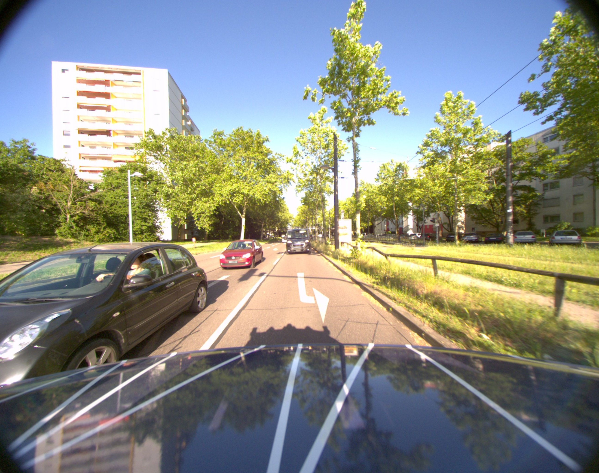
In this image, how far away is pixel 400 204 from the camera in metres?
44.9

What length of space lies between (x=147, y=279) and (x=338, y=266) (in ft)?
25.3

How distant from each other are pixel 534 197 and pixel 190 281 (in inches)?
1902

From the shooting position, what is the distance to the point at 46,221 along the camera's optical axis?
1813 centimetres

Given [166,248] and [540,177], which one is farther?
[540,177]

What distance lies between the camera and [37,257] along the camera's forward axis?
578 inches

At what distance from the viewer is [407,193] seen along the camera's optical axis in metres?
32.2

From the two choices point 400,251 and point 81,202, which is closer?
point 400,251

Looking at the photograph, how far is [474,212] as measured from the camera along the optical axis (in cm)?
4007

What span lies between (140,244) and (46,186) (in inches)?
355

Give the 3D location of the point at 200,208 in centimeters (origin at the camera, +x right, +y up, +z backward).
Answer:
(-1452, 435, -3054)

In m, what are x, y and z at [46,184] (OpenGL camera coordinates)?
(-24.00, 5.14, -19.83)

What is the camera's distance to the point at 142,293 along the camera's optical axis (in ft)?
8.78

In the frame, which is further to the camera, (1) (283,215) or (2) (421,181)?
(1) (283,215)

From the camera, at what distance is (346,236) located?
1864 centimetres

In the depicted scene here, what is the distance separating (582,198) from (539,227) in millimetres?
6697

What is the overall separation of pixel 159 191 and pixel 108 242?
1114cm

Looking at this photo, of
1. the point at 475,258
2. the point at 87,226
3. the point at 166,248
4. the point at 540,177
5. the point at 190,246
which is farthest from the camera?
the point at 540,177

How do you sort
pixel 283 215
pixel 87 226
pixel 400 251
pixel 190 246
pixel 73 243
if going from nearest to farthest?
pixel 400 251 < pixel 73 243 < pixel 87 226 < pixel 190 246 < pixel 283 215

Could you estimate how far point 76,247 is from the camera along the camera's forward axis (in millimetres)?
18315

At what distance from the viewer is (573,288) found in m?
5.26

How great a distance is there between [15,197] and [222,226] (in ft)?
117

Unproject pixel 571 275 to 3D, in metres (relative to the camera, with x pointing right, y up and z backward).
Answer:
(8.38, -1.13, -6.50)
